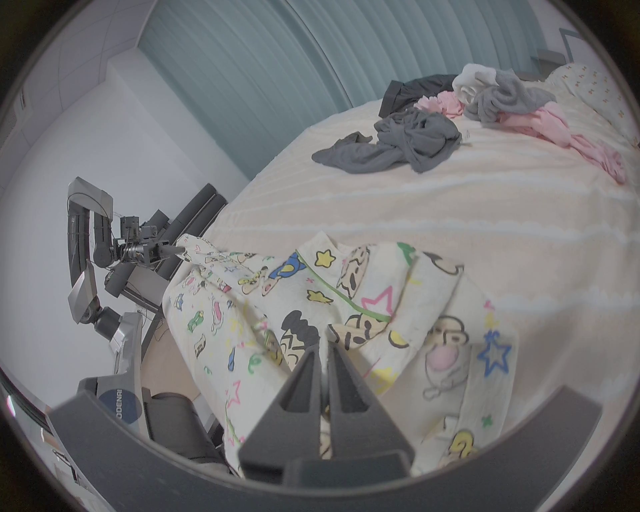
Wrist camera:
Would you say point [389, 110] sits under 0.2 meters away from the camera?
No
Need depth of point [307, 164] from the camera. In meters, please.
0.495 meters
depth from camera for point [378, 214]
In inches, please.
8.2 inches
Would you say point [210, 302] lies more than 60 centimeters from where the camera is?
No
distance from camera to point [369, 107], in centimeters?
69.0 centimeters
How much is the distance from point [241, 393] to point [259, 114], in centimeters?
204.3 centimeters
